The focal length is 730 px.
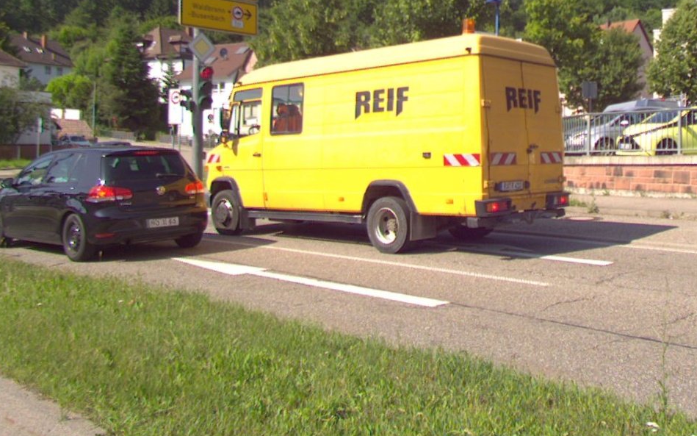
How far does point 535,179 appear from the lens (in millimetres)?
9394

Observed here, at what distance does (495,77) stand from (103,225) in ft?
16.8

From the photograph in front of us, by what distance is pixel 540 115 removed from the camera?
31.3ft

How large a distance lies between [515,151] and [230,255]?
4.06m

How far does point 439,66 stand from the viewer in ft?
29.8

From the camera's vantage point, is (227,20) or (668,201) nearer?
(668,201)

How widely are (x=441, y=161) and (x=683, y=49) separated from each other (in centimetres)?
3335

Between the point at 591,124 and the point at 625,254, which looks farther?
the point at 591,124

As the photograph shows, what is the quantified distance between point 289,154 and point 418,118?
2593 millimetres

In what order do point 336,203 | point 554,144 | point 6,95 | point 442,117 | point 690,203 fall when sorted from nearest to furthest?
1. point 442,117
2. point 554,144
3. point 336,203
4. point 690,203
5. point 6,95

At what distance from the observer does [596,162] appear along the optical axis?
16.5 m

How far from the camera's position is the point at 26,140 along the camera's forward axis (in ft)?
190

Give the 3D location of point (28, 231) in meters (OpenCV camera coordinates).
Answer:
(-4.26, 0.12, 10.84)

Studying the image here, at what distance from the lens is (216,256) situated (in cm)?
1025

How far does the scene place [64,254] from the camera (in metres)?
10.1

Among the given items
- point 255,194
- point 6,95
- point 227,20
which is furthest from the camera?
point 6,95

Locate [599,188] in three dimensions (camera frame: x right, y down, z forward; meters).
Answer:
(5.87, -0.62, 16.53)

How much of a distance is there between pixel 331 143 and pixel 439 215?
2.11 m

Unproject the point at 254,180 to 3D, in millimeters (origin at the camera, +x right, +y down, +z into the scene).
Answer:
(-1429, -588, 11917)

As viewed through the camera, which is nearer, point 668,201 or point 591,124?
point 668,201

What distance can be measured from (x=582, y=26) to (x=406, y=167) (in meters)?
18.2

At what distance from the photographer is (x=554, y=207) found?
9.72 meters

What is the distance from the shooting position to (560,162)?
32.1 ft
